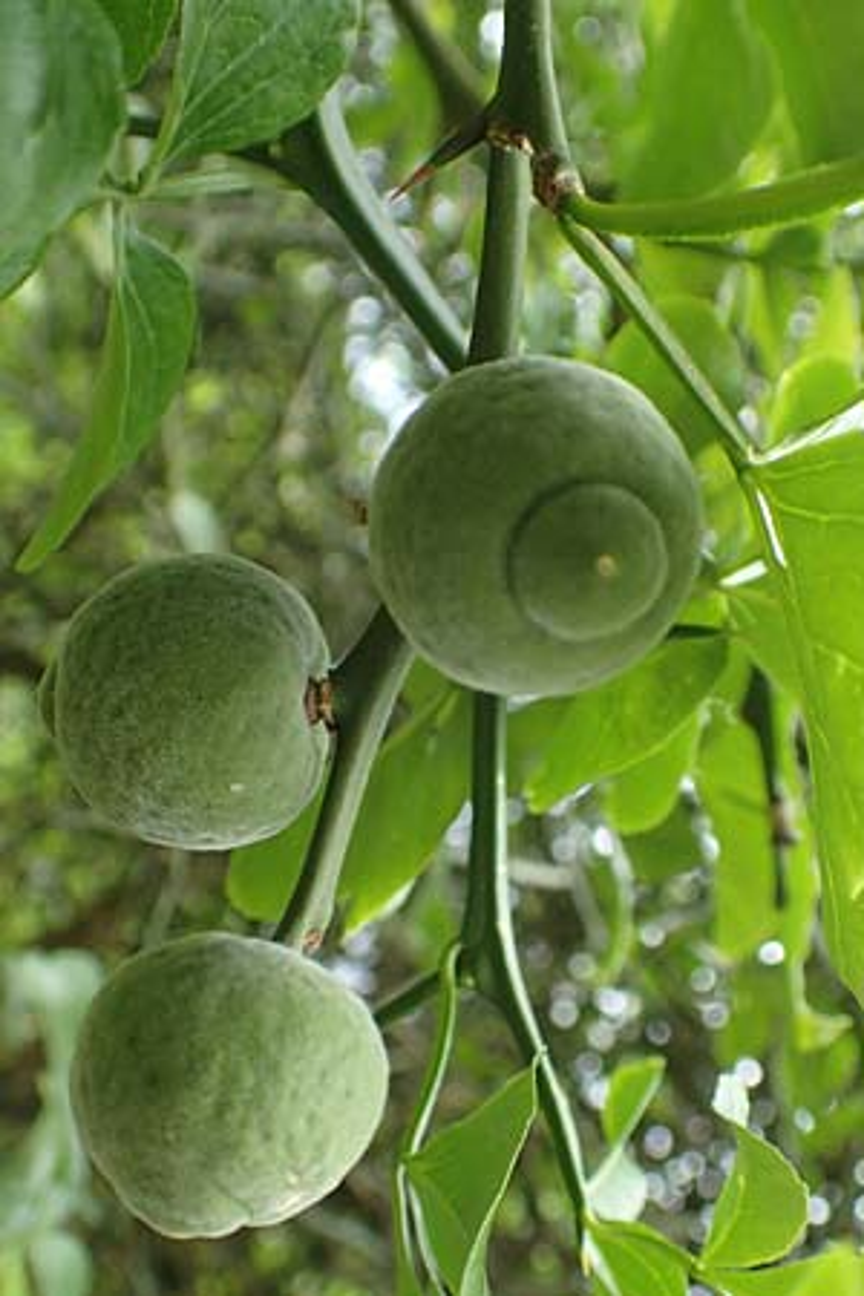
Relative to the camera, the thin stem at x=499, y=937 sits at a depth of 34.0 centimetres.
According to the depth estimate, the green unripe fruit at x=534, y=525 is 28.7 centimetres from the camera.
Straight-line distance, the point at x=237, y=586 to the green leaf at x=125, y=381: 3.3 centimetres.
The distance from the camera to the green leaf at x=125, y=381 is 32.5 centimetres.
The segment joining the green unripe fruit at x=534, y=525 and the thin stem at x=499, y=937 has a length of 6.9 centimetres.
